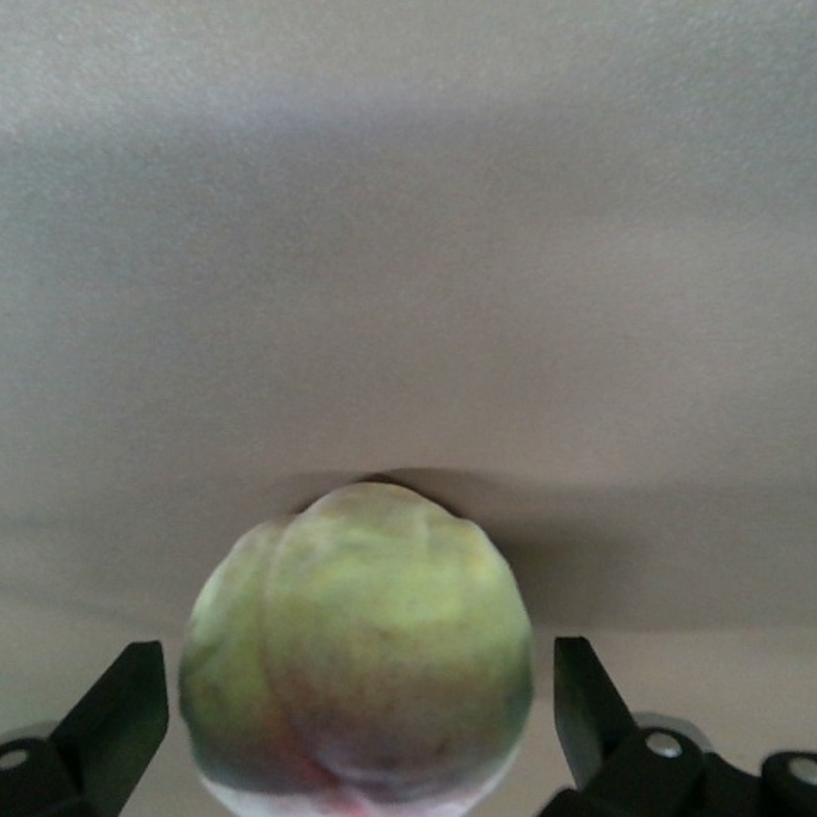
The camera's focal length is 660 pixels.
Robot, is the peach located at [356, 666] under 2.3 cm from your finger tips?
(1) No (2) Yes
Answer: 1
